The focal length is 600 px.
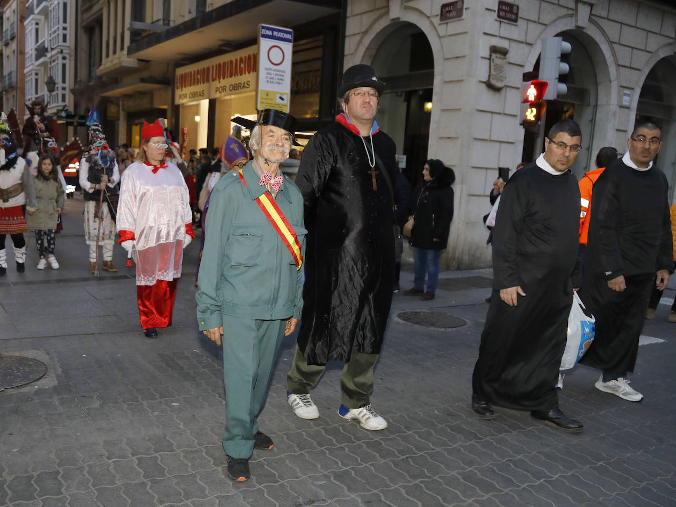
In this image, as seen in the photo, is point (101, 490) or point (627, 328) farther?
point (627, 328)

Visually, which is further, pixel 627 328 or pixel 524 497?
pixel 627 328

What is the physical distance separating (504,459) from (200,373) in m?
2.54

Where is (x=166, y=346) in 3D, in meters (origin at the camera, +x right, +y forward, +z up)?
(-1.63, 5.70, -0.89)

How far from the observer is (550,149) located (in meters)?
4.18

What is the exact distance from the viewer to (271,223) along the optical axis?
3197 millimetres

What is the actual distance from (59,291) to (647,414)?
6.78 m

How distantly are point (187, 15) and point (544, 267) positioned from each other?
775 inches

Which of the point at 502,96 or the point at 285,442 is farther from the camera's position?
the point at 502,96

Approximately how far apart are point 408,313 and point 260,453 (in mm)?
4207

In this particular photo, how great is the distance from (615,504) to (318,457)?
1.70 metres

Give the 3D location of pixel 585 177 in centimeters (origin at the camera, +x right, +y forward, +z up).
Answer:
(264, 642, 81)

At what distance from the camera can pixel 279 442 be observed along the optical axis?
3.84 meters

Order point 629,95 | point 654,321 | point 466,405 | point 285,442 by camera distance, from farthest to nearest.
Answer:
point 629,95 → point 654,321 → point 466,405 → point 285,442

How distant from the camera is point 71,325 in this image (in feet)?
20.2

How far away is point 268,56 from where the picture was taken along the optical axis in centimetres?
884

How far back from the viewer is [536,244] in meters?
4.19

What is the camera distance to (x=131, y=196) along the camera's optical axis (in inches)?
230

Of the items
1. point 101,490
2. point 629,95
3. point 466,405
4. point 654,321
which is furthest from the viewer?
point 629,95

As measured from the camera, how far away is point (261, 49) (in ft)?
28.6

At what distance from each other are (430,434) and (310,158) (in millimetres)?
2031

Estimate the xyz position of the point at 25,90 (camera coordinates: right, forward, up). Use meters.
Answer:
(-25.77, 49.54, 13.48)

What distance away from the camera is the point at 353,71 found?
3.96 meters
